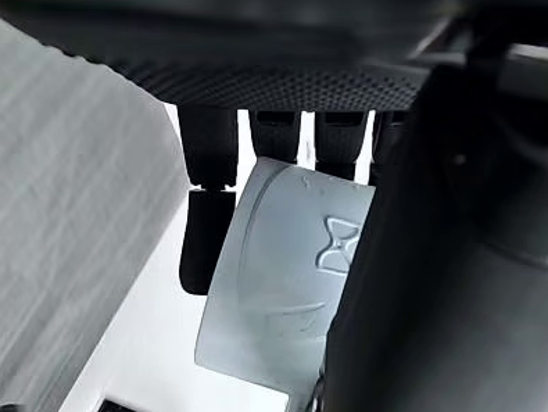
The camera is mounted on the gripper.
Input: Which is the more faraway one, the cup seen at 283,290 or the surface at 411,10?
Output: the cup seen at 283,290
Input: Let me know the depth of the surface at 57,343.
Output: roughly 115.5 cm
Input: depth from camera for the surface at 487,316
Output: roughly 3.8 cm
